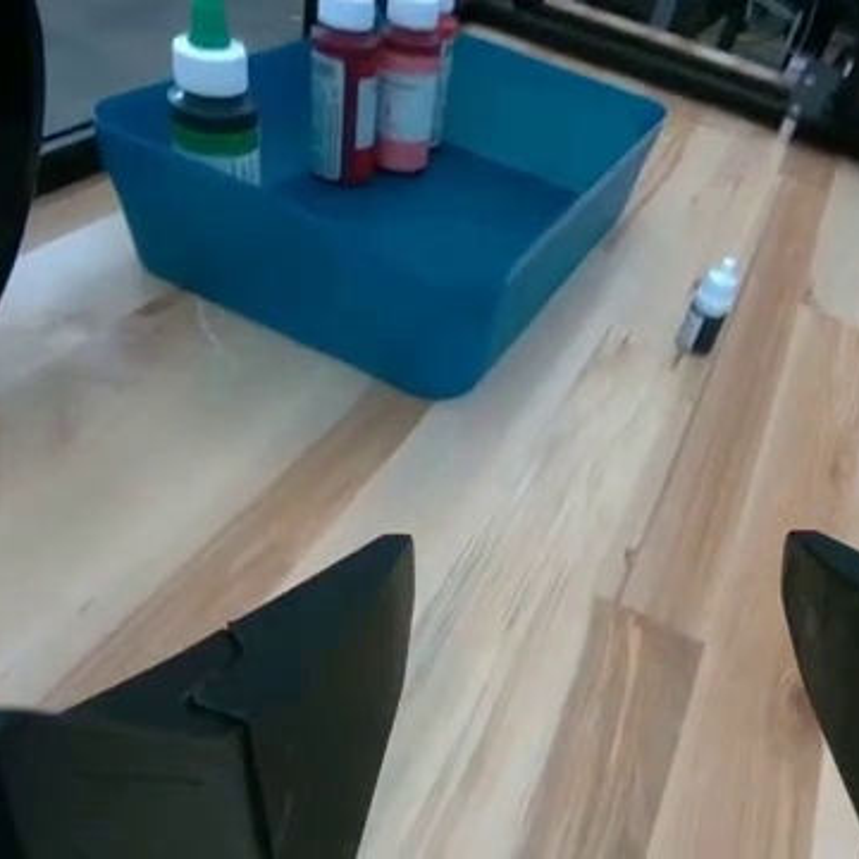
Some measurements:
Is the red bottle at pixel [347, 46] left or right of the gripper, and by how much? 4.2 inches to the left
Is the tiny white-capped bottle at pixel [712, 301] left or right of the gripper, and by how much? 2.9 inches to the right
Is the blue tray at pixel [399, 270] left or right of the gripper, and by how much? 2.4 inches to the left
Is the gripper going to be short of the blue tray even after moving 20 inches in the direction it points? No
If the hand keeps moving straight where it points, how far until the fingertips are level with the red bottle at pixel [347, 46]? 13.1 inches
The tiny white-capped bottle at pixel [712, 301] — how far ahead of the fingertips along the approach axis? 10.9 inches
From the gripper's perspective, how far above or below its aim is the blue tray? 0.6 inches up
